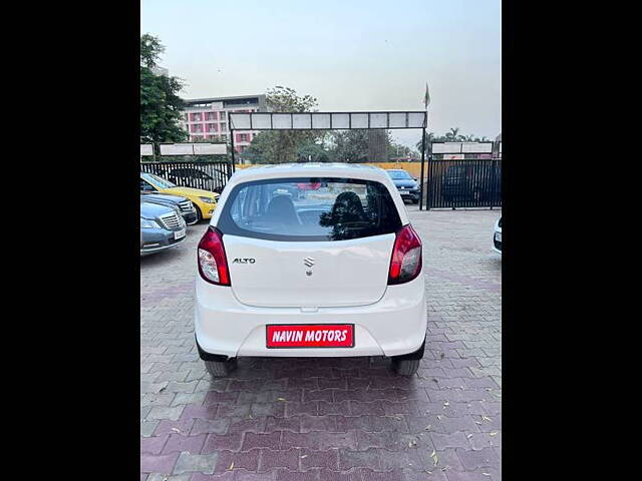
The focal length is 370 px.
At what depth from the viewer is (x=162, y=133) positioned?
2989cm

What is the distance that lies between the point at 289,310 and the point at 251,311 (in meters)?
0.24

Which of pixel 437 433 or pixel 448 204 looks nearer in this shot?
pixel 437 433

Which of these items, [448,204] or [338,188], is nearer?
[338,188]

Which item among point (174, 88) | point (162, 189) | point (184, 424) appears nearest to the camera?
point (184, 424)

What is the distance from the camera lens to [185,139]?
32.7 m

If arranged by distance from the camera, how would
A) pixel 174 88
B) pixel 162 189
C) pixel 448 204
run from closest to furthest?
pixel 162 189 < pixel 448 204 < pixel 174 88

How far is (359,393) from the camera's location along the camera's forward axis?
2674mm

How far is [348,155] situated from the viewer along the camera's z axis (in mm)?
37094

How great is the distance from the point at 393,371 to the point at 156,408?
1.73 meters

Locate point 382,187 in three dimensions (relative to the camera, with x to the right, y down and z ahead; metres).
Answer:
(0.43, -0.37, 2.60)

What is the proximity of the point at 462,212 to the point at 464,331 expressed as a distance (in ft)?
35.8

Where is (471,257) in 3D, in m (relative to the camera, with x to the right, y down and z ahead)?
(2.90, 0.32, 7.21)

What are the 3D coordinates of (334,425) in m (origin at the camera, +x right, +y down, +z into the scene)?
(0.08, 1.16, 2.34)

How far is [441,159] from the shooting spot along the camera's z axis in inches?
573

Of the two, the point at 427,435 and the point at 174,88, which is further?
the point at 174,88

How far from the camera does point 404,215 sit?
259 centimetres

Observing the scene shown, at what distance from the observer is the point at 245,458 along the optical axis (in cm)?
208

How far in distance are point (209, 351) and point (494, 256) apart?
636 cm

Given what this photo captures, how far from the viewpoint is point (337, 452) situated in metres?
2.12

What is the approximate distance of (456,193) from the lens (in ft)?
47.8

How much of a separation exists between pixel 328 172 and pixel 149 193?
8506mm

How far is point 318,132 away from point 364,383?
32.6 m
